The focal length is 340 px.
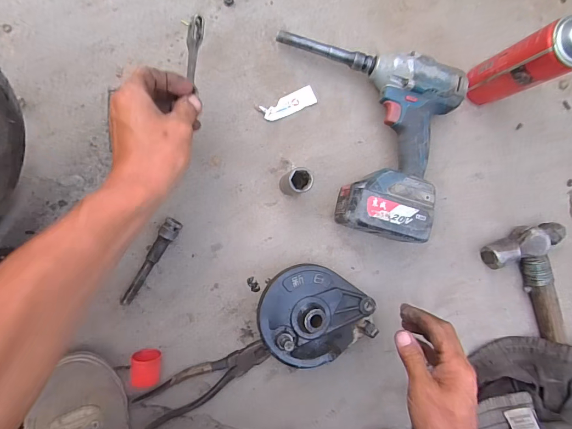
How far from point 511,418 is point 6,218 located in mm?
700

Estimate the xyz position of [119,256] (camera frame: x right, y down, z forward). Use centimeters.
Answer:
(-13.5, 3.4, 27.5)

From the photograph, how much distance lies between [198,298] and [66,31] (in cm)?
37.2

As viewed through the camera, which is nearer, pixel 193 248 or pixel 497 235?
pixel 193 248

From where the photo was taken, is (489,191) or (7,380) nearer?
(7,380)

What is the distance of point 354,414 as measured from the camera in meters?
0.493

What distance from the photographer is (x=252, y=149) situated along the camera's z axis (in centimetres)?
45.8

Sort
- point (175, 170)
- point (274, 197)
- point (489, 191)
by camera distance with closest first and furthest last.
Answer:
point (175, 170), point (274, 197), point (489, 191)

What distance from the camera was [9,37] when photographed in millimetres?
409

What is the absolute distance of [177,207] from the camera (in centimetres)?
44.1

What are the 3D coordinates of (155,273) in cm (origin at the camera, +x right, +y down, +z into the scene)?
(-16.9, 7.7, 44.1)

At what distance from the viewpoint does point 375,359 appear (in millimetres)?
495

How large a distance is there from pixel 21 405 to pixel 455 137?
0.558 meters

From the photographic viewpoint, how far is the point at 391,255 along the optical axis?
49.7 centimetres

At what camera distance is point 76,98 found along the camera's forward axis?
42.1 cm

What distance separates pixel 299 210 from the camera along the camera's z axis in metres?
0.470

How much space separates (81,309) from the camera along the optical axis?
0.255m

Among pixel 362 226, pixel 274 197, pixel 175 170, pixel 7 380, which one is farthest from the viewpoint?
pixel 274 197

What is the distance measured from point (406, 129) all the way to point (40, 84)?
0.460 m

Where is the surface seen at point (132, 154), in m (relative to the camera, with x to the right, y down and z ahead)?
(-0.129, -0.050, 0.285)

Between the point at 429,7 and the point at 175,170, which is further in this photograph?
the point at 429,7

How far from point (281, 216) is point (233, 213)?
0.066m

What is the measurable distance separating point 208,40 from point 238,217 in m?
0.237
